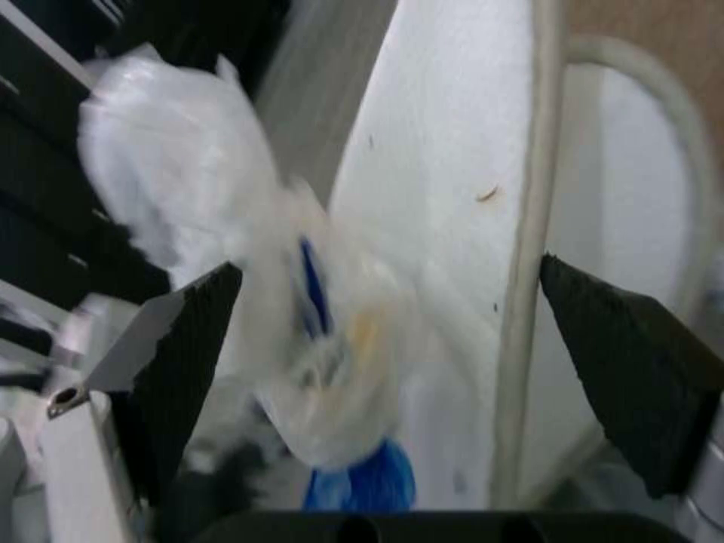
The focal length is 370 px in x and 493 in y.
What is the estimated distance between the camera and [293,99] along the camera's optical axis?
4.587 feet

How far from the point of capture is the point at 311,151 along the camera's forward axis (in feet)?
3.776

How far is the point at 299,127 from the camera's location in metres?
1.272

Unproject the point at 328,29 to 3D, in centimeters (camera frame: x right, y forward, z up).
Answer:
(-13.3, 141.9, 70.2)

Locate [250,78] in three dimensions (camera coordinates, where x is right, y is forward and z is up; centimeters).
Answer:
(-47.0, 152.5, 60.4)

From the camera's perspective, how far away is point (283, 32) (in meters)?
1.633

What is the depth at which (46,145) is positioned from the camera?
3.130 ft

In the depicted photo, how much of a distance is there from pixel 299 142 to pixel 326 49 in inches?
12.97

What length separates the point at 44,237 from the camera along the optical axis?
0.954 metres

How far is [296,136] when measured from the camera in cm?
126.6

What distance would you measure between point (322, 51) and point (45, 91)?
84.2cm

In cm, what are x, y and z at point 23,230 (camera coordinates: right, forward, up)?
(-86.3, 92.5, 7.7)

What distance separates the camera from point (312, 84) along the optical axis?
133.0 centimetres

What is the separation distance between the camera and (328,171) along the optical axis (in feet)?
3.374
